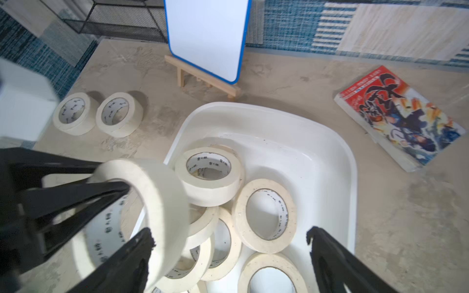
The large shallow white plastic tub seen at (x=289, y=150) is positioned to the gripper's right.
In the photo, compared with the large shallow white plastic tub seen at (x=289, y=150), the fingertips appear lower.
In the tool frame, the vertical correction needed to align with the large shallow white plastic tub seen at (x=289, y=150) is 0.095 m down.
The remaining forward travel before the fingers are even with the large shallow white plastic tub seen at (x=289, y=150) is 0.280 m.
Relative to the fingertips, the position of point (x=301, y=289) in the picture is lower.
